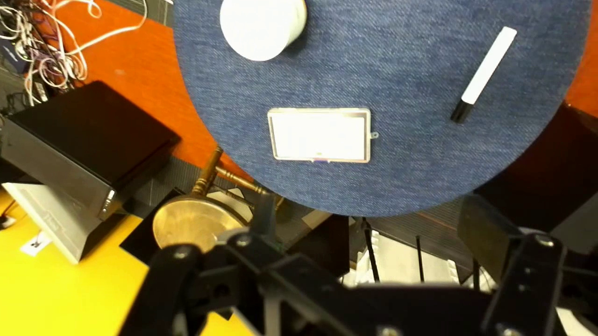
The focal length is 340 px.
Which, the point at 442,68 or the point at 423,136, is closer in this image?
the point at 442,68

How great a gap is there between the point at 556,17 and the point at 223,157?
4.034 ft

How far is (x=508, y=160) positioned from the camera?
547 millimetres

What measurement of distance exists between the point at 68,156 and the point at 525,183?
1.533 m

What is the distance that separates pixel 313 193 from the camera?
0.664m

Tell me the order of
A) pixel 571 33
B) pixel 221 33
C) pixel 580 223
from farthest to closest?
pixel 580 223
pixel 221 33
pixel 571 33

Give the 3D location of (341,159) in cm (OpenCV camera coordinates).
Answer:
(6.8, -1.7, 58.7)

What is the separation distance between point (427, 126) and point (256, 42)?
0.977 ft

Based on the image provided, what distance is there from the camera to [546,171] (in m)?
1.015

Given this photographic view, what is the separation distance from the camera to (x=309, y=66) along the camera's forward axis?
1.763 ft

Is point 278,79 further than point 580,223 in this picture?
No

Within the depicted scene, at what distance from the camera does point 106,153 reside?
1.299 m

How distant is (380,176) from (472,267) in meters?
1.148

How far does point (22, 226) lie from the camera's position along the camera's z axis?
152.5 cm

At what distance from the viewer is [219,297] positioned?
0.117m

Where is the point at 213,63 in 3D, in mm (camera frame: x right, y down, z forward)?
(-146, -177, 572)

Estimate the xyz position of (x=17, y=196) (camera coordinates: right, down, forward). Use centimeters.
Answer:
(-109.9, 10.4, 132.8)

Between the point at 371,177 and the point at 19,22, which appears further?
the point at 19,22

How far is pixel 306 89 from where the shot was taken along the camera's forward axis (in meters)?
0.558

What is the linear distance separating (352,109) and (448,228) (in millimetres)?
1086

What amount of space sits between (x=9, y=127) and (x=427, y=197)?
4.530 ft

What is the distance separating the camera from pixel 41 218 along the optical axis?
4.496 feet

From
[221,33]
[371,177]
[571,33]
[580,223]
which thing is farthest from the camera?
[580,223]
